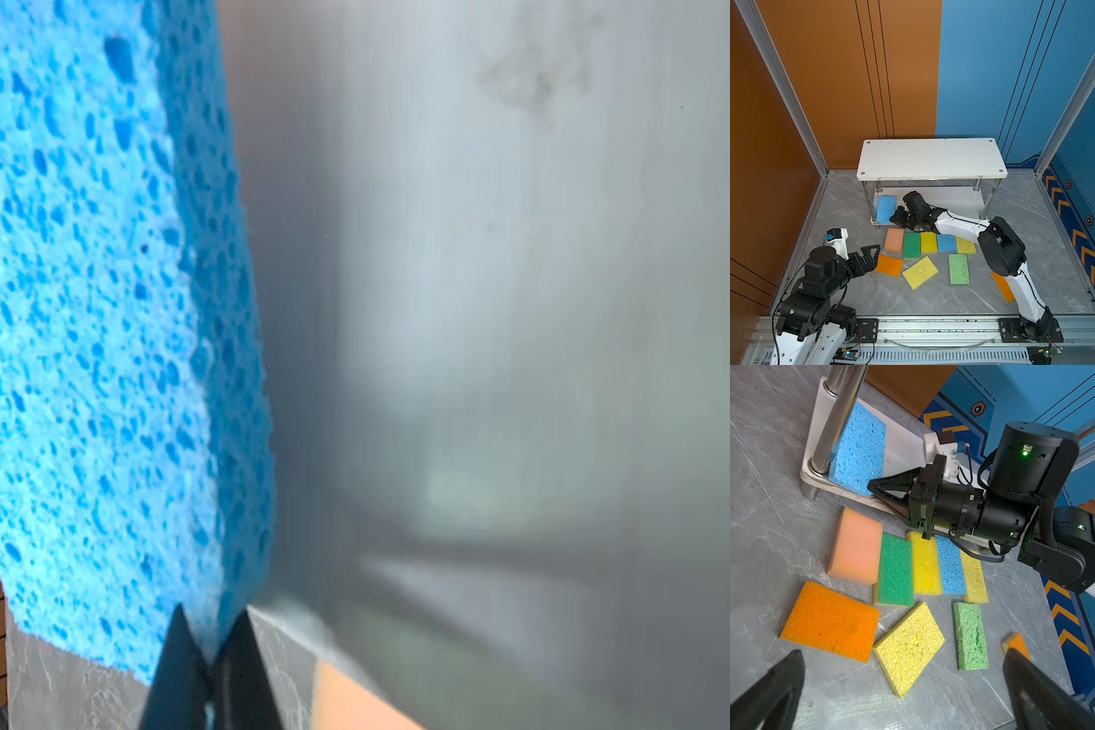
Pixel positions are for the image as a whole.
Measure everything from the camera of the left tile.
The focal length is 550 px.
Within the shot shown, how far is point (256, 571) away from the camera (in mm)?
84

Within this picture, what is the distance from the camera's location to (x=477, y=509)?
84 mm

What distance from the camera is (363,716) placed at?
14.9cm

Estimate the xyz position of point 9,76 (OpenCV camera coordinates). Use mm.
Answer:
(-50, -39, 66)

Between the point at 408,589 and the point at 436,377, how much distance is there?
0.104 ft

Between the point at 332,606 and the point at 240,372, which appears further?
the point at 332,606

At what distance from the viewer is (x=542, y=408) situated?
77mm

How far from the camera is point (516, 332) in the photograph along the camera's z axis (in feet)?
0.252

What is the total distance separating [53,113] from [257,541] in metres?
0.065

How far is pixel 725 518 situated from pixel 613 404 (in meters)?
0.013

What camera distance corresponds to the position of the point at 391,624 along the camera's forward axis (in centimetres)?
9.5

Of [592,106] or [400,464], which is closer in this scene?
[592,106]

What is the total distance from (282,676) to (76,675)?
0.200 m

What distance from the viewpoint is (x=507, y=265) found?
0.076 meters

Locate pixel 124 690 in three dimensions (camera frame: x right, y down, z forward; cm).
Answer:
(-13.0, 16.5, 28.6)

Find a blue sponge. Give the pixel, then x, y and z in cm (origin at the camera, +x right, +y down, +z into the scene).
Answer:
[74, 283], at (-4.3, -1.1, 7.4)

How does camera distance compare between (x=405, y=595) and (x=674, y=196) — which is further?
(x=405, y=595)

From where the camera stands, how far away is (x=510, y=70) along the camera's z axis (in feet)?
0.235
